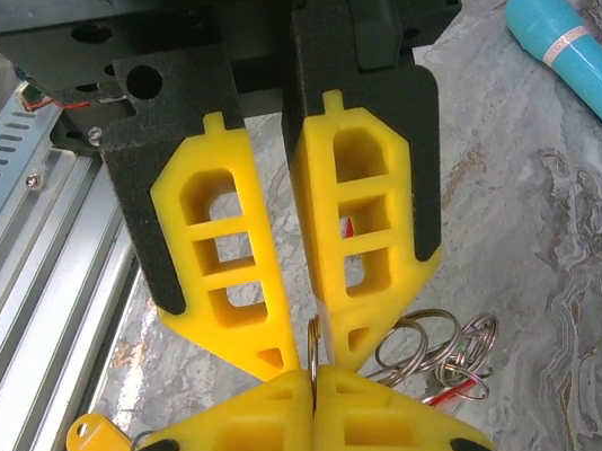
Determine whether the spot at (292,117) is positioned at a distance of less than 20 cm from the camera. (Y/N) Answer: Y
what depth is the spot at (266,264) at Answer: Approximately 8.8 cm
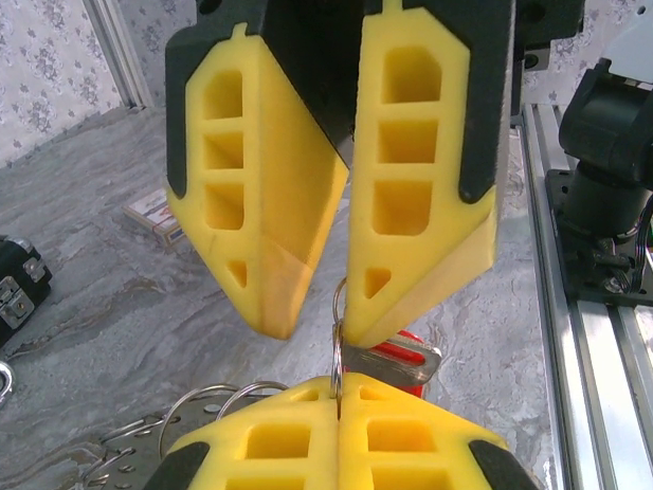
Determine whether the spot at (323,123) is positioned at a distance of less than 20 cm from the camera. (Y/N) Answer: Y
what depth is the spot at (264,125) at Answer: Approximately 8.7 cm
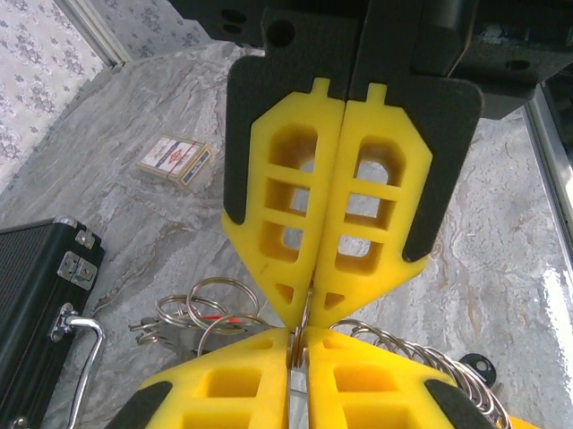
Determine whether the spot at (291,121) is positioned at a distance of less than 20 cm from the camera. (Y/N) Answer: Y
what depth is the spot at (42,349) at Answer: Approximately 30.4 cm
